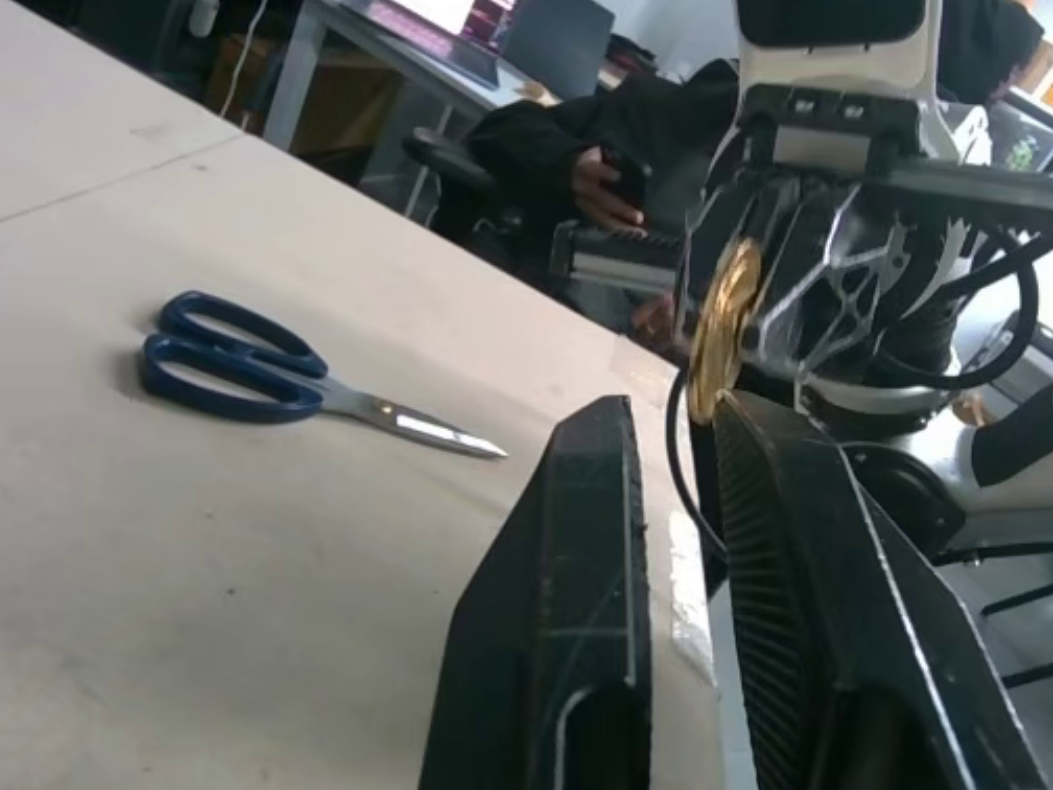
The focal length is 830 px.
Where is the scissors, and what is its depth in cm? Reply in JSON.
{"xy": [285, 370], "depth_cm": 37.7}
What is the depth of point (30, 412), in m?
0.287
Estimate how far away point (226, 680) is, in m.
0.244
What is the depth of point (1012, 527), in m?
0.336
